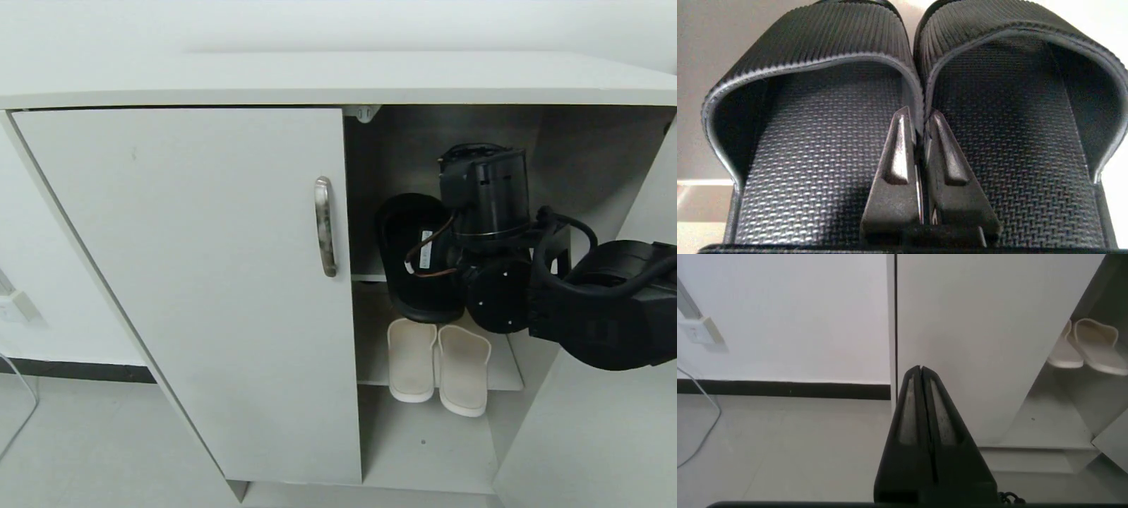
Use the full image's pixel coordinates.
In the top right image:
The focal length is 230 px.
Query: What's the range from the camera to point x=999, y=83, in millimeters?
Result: ~153 millimeters
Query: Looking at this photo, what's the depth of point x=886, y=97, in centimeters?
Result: ~14.1 centimeters
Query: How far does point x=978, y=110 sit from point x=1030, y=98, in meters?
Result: ~0.035 meters
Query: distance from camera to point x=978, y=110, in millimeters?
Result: ~145 millimeters
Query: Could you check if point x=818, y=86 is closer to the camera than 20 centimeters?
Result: Yes
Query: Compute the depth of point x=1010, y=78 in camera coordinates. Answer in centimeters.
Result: ~15.3 centimeters
